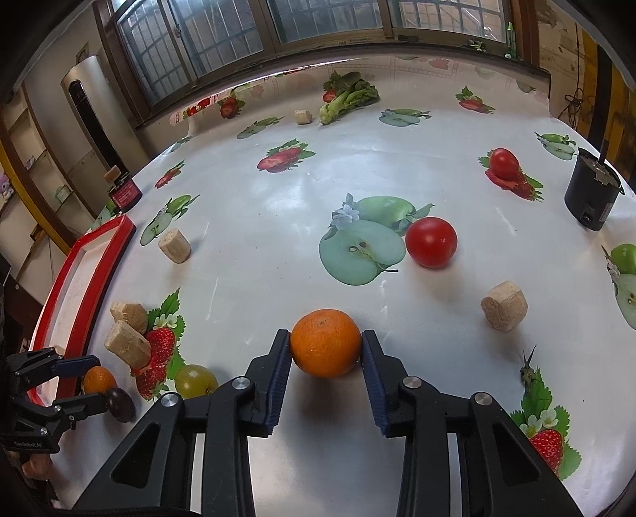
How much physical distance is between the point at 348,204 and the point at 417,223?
0.07m

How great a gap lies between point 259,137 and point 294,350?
37.0cm

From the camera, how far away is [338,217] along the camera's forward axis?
0.19 metres

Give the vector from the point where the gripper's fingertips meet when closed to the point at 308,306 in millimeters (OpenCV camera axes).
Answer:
(-11, -17, 22)

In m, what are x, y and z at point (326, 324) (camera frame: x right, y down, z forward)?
(0.001, 0.023, 0.112)

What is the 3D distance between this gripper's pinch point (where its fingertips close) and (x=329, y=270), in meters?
0.05

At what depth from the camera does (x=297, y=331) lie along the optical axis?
11.5 centimetres

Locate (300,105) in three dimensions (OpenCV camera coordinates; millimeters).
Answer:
(-48, -345, 413)

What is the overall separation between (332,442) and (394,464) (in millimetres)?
34

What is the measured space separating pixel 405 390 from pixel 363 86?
0.46 meters

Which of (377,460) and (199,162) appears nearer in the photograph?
(377,460)

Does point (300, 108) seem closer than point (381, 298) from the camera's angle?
No

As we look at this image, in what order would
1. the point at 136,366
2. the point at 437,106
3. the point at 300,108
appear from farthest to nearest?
the point at 300,108
the point at 437,106
the point at 136,366

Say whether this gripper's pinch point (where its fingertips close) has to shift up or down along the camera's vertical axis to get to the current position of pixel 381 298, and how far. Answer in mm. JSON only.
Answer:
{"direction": "up", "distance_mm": 22}

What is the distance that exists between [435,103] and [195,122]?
1.868ft

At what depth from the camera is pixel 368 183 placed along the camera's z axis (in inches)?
8.30

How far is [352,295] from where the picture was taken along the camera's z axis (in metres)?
0.15

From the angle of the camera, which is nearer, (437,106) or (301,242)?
(301,242)

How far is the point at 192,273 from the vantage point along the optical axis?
193 millimetres

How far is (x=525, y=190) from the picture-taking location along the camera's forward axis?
172 mm

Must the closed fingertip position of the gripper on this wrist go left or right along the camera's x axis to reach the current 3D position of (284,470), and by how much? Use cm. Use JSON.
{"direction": "left", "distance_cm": 2.2}

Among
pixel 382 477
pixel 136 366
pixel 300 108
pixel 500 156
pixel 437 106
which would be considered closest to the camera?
pixel 382 477

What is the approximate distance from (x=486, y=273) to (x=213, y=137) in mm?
551

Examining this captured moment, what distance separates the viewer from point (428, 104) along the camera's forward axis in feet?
1.07

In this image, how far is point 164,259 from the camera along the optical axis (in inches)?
8.46

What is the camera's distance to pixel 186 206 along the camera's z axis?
0.878 ft

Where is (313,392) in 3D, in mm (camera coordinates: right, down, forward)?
(-6, 63, 119)
